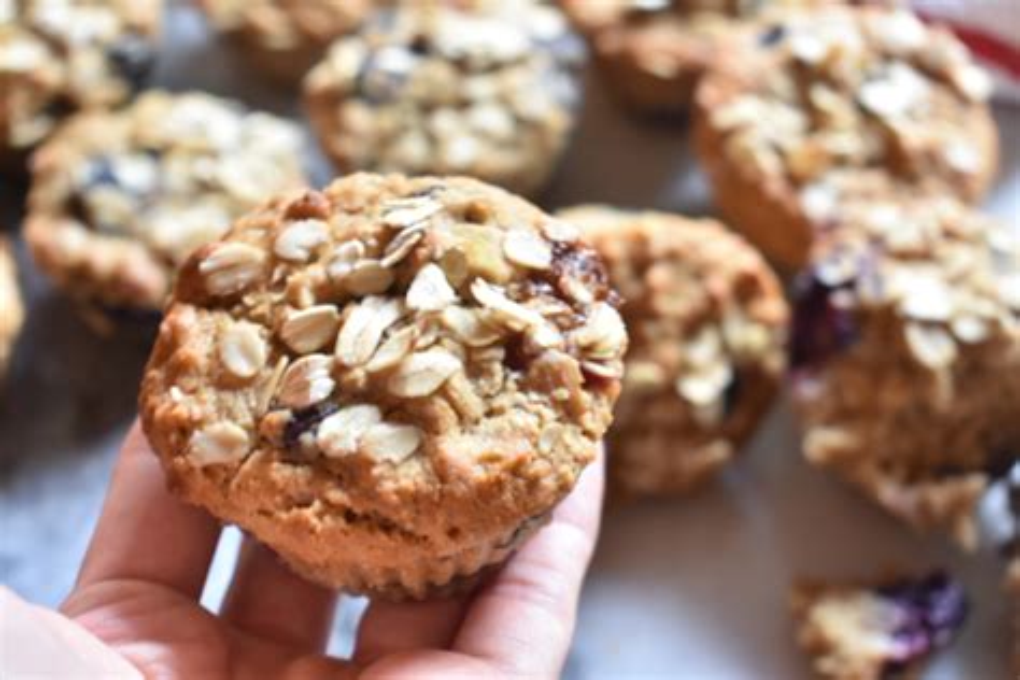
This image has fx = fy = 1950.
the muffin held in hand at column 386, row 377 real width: 7.3 cm
